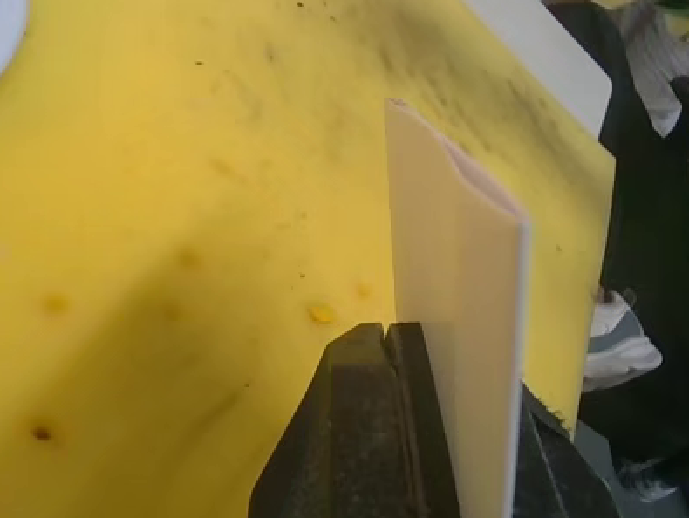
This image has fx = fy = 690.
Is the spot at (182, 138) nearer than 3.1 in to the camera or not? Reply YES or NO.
NO
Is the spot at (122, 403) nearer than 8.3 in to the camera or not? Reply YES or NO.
YES
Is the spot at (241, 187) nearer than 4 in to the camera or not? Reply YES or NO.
NO
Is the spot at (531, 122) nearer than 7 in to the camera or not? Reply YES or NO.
NO
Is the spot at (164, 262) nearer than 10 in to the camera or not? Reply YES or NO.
YES
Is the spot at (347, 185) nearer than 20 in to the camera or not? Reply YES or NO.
YES
